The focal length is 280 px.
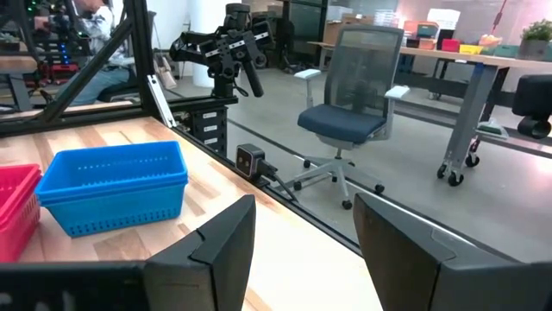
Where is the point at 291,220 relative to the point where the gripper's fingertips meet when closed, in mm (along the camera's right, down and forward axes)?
(7, 67, 279)

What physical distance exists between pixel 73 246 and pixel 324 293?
28.3 centimetres

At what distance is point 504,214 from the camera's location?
1722 millimetres

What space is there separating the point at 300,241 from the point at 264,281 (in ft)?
0.253

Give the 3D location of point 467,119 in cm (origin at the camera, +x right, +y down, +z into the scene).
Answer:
(135.8, -28.1, 199.4)

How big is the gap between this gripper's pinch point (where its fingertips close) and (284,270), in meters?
0.224

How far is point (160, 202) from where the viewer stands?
13.90 inches

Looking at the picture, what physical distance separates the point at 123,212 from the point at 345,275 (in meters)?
0.271

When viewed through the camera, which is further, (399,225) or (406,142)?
(406,142)

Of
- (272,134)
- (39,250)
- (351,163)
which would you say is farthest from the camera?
(272,134)

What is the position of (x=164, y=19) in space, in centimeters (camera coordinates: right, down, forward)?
(-124.6, -151.8, 302.3)

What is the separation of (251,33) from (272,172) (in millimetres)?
461

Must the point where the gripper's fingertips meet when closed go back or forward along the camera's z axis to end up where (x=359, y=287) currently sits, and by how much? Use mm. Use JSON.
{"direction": "forward", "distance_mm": 186}

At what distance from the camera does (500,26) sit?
2957mm

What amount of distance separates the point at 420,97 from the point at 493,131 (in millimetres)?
1884

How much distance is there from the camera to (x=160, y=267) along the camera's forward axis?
0.127 feet

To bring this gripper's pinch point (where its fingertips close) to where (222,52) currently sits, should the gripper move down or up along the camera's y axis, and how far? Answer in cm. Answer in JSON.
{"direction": "up", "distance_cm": 30.1}

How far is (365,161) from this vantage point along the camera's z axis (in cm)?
227.5

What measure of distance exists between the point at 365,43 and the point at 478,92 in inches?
34.71

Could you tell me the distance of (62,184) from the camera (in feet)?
1.142

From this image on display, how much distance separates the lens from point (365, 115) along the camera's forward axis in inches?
75.27

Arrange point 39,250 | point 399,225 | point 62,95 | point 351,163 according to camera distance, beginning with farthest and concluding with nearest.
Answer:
point 351,163 → point 62,95 → point 39,250 → point 399,225

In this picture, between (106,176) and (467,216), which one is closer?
(106,176)

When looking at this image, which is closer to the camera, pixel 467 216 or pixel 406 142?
pixel 467 216

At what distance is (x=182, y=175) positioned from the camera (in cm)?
34.8

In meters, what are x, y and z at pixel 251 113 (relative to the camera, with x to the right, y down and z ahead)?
(-0.309, -0.515, 3.199)

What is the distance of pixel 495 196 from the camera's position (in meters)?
1.913
